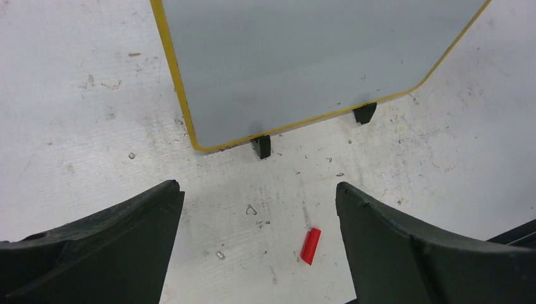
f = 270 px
the small red marker cap along-axis offset from the fingertips (millimetres) = 53
distance from fingertips to the whiteboard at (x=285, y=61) (millimetres) = 117
the small red marker cap side relative to gripper (left/right) = right
